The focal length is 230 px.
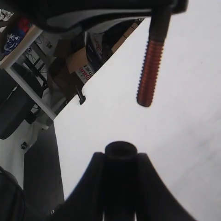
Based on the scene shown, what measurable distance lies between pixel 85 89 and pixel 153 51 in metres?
0.483

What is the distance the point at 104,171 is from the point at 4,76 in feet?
5.477

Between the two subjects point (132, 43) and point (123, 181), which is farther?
point (132, 43)

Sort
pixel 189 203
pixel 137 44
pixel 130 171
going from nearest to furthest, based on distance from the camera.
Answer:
1. pixel 130 171
2. pixel 189 203
3. pixel 137 44

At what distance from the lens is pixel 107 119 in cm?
47.0

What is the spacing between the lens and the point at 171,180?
31.8 cm

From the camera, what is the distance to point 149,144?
371 millimetres

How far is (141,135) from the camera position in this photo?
0.392 m

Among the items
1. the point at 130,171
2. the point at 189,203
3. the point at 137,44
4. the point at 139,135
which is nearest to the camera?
the point at 130,171

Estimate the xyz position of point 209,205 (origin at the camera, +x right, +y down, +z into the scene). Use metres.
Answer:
(0.116, 0.111, 0.269)

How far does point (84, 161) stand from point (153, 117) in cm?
16.0

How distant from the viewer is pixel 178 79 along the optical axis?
0.402 meters

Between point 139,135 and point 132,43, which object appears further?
point 132,43

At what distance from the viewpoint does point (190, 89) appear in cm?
37.4

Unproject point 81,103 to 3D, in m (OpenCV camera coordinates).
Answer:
(-0.069, -0.017, 0.557)

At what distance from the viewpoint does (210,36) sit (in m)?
0.411

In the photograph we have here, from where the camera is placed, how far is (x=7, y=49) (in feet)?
3.881

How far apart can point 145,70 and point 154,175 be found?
0.048 m

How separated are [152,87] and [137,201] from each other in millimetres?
54

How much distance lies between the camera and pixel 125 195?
0.350ft

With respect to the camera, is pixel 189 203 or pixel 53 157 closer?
pixel 189 203

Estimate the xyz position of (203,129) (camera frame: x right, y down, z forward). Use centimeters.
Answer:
(13.3, 2.8, 32.3)

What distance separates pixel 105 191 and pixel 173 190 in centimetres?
22.9
